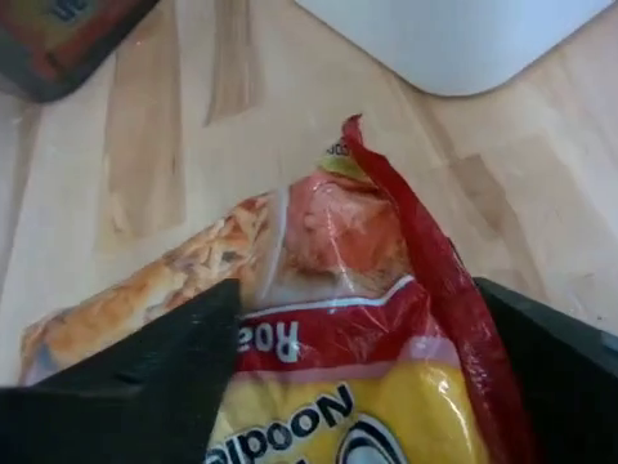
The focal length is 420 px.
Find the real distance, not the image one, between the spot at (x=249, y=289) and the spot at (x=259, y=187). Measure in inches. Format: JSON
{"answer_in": 3}

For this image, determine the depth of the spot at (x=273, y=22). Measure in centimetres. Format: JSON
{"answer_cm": 22}

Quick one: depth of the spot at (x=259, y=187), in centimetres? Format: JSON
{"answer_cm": 16}

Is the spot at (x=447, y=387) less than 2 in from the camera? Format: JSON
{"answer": false}

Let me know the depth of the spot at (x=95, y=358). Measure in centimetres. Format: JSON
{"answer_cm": 7}

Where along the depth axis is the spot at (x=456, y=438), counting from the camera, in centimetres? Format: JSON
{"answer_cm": 7}

